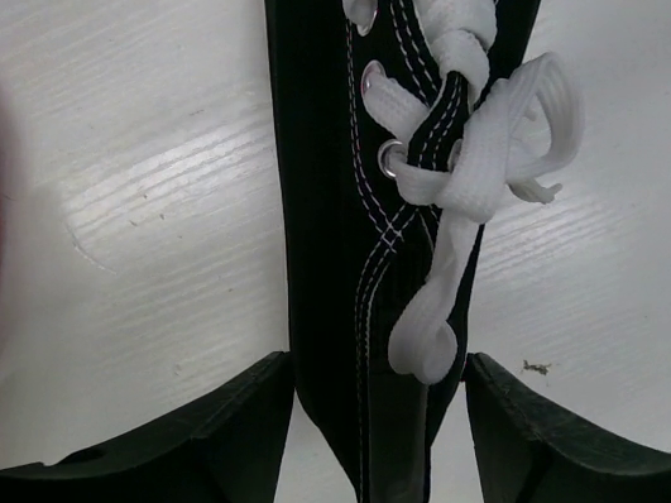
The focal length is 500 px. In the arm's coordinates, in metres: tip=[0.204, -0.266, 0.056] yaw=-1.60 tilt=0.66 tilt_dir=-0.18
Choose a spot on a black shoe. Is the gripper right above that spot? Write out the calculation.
Black shoe: pixel (359, 243)
Where the gripper would land: (378, 361)
Offset right in the picture ~ -0.005 m
Offset up in the picture ~ 0.037 m
Picture right, in the arm's axes = (cos(yaw), sin(yaw)) = (cos(-1.60), sin(-1.60)) = (-0.029, -1.000)
Picture up, in the arm's axes = (-sin(yaw), cos(yaw)) = (1.000, -0.029)
Move = offset right * picture right + offset up * picture up = -0.005 * (-0.029, -1.000) + 0.037 * (1.000, -0.029) = (0.037, 0.004) m
Goal = tip + move = (0.204, -0.266) + (0.037, 0.004) = (0.241, -0.262) m
Length of the move = sqrt(0.037**2 + 0.004**2) = 0.037 m
Lined up (within 0.02 m)? 0.037 >= 0.02, so no
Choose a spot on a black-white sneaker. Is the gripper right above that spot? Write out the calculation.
Black-white sneaker: pixel (396, 177)
Where the gripper would land: (378, 361)
Offset right in the picture ~ 0.002 m
Offset up in the picture ~ 0.053 m
Picture right, in the arm's axes = (cos(yaw), sin(yaw)) = (cos(-1.60), sin(-1.60)) = (-0.029, -1.000)
Picture up, in the arm's axes = (-sin(yaw), cos(yaw)) = (1.000, -0.029)
Move = offset right * picture right + offset up * picture up = 0.002 * (-0.029, -1.000) + 0.053 * (1.000, -0.029) = (0.053, -0.004) m
Goal = tip + move = (0.204, -0.266) + (0.053, -0.004) = (0.257, -0.270) m
Length of the move = sqrt(0.053**2 + (-0.004)**2) = 0.053 m
Lined up (within 0.02 m)? 0.053 >= 0.02, so no
